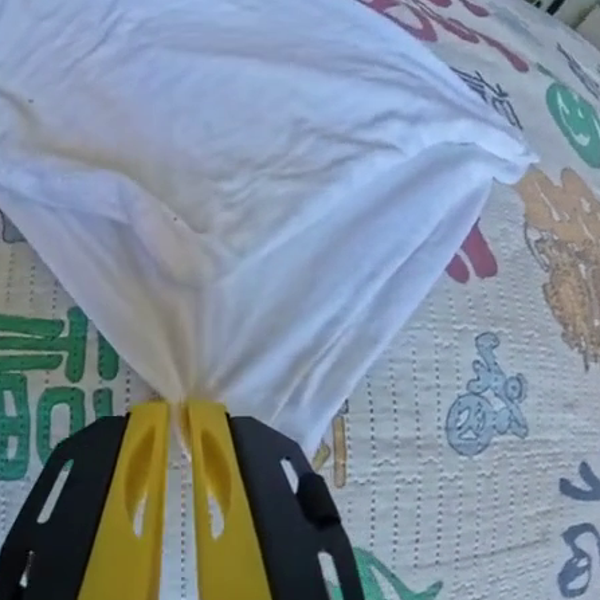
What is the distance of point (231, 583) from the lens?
2.12 inches

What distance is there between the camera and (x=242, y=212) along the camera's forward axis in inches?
7.64

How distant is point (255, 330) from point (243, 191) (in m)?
0.076

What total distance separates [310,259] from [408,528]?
0.143 meters

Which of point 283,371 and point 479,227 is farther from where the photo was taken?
point 479,227

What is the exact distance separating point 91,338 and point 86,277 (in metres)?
0.031

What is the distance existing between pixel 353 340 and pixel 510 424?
0.369 ft

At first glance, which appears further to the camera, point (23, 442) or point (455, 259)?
point (455, 259)

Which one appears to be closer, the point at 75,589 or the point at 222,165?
the point at 75,589

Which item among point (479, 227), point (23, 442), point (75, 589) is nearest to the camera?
point (75, 589)

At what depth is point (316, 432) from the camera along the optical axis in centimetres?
16.8

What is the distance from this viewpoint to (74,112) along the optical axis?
19.8 centimetres

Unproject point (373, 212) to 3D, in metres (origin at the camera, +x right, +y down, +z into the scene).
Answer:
(0.042, -0.049, 0.217)

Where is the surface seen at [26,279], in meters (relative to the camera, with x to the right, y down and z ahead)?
(-0.134, -0.018, 0.158)

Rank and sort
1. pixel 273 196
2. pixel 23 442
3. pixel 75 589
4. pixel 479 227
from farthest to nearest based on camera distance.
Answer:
1. pixel 479 227
2. pixel 273 196
3. pixel 23 442
4. pixel 75 589

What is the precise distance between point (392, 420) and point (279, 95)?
201mm

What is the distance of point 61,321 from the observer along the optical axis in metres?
0.156

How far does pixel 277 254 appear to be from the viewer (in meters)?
0.191

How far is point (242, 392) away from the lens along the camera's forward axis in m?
0.163

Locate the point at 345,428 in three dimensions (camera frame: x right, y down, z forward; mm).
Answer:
(24, 59, 176)

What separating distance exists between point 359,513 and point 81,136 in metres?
0.254

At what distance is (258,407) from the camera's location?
6.44 inches

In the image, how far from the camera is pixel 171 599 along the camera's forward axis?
12.8cm
